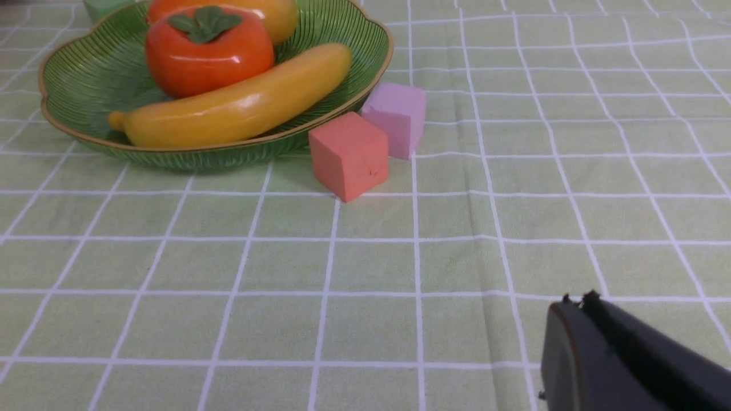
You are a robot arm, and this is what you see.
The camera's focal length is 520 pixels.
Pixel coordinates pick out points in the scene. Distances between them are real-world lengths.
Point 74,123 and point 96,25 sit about 12 centimetres from each other.
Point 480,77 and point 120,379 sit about 33 centimetres from each other.
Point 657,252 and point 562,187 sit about 7 centimetres from each other.
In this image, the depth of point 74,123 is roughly 34 centimetres.
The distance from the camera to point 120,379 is 24 centimetres.
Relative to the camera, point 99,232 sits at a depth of 30 centimetres.
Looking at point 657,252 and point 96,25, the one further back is point 96,25.
